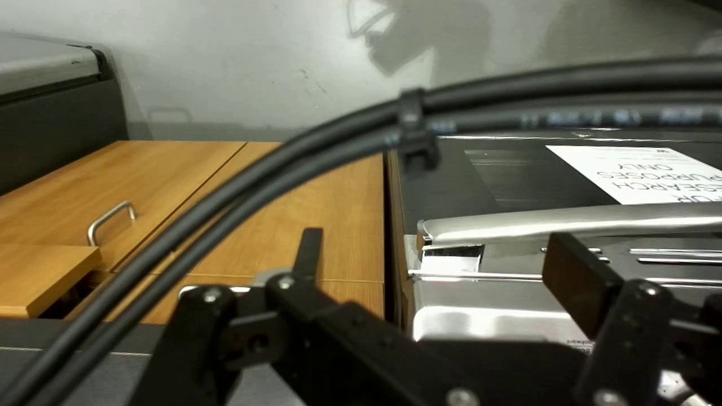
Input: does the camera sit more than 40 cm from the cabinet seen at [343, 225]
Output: Yes.
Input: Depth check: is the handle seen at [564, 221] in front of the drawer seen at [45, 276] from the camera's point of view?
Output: Yes.
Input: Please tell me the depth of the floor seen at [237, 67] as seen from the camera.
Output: About 115.3 cm.
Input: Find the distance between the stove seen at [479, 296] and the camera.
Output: About 27.5 cm.
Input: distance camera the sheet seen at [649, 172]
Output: About 58.9 cm.
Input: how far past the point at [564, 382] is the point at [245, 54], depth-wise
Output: About 105.0 cm.
